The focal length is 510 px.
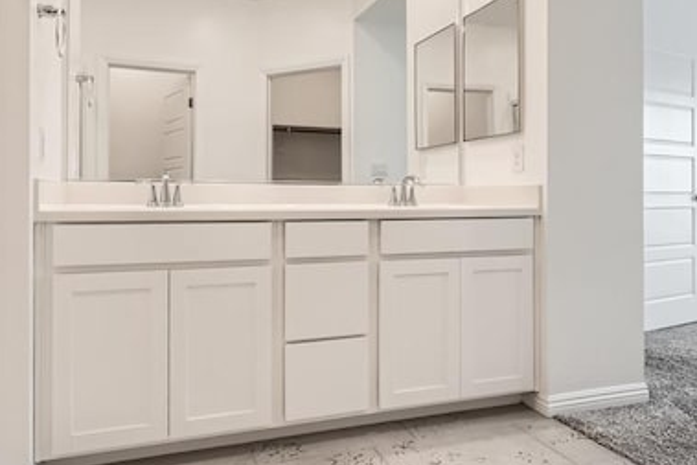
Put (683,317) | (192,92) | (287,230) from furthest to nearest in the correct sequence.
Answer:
(683,317)
(192,92)
(287,230)

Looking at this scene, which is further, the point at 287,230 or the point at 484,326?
the point at 484,326

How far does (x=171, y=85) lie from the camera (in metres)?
1.98

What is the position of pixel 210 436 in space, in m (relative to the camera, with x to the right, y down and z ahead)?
(-0.45, 0.65, 1.68)

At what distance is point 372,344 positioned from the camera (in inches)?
74.0

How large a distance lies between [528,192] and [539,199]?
0.05 metres

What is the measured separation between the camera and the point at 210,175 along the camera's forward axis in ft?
6.77

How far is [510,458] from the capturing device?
1.83m

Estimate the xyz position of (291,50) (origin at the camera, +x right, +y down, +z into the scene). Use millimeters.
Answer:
(-260, -814, 2189)

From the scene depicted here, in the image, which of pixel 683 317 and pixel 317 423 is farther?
pixel 683 317

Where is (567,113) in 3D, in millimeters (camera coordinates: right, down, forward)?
(851, -483, 2101)

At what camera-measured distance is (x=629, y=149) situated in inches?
87.8

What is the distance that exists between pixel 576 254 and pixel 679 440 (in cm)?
68

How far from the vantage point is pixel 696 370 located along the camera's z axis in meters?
2.74

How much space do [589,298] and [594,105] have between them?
0.78m

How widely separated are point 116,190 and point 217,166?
0.42m

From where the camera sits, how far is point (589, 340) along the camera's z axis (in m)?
2.23

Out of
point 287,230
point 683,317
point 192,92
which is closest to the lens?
point 287,230

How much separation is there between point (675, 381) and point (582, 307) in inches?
29.1

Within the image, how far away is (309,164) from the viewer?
2260mm

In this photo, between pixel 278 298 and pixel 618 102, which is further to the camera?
pixel 618 102

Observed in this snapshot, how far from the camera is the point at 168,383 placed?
1562mm

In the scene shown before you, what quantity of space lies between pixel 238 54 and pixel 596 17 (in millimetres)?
1476
